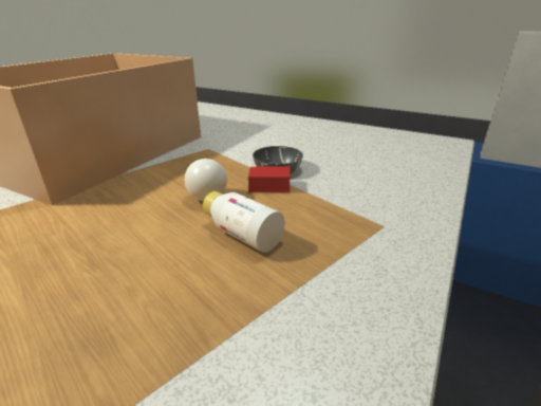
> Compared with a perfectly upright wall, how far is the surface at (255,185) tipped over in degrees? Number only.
0
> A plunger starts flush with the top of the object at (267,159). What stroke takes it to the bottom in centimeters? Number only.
2.4
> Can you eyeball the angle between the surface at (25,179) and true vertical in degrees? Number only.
0
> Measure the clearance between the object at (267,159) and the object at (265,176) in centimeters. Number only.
0.5
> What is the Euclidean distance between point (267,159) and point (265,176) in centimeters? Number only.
10.9
